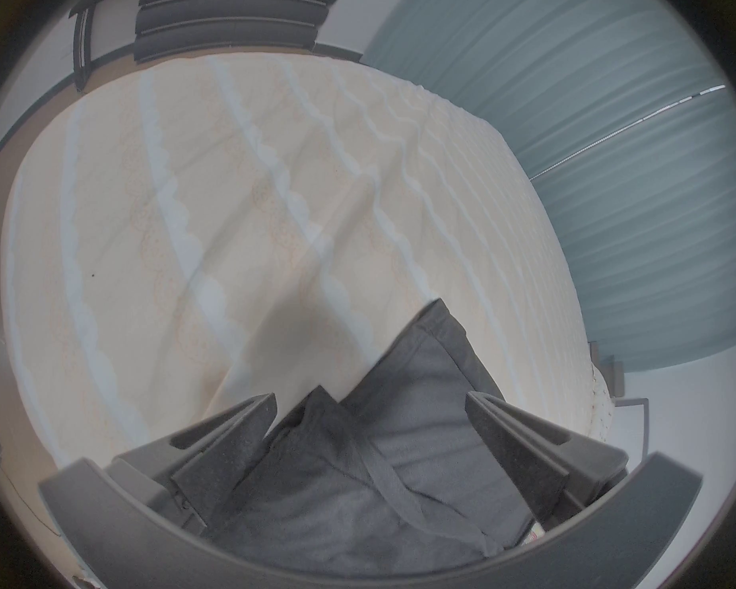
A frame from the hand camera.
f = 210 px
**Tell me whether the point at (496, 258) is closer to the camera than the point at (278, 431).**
no

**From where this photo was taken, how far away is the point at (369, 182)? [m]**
0.171 m

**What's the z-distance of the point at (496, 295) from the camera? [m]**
0.246 m

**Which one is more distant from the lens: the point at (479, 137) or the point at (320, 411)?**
the point at (479, 137)

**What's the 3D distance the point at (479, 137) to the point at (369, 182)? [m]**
0.584 m

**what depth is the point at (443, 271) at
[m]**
0.199 m

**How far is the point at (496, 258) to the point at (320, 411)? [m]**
0.298 m

